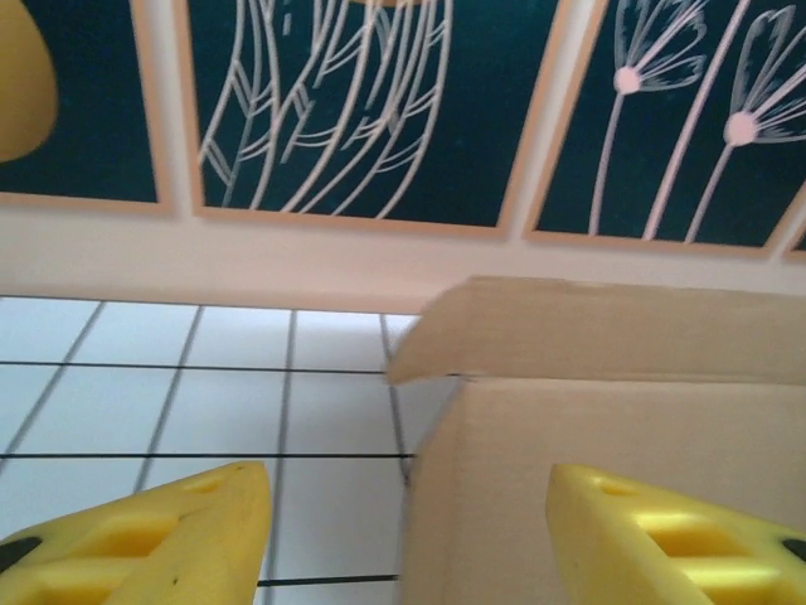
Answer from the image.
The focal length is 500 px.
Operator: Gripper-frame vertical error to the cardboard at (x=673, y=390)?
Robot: Down 66 mm.
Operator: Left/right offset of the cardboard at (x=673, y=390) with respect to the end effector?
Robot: Right 126 mm.
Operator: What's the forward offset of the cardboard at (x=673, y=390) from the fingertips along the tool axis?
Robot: 122 mm.
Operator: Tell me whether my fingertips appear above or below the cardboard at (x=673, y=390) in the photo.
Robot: Below.
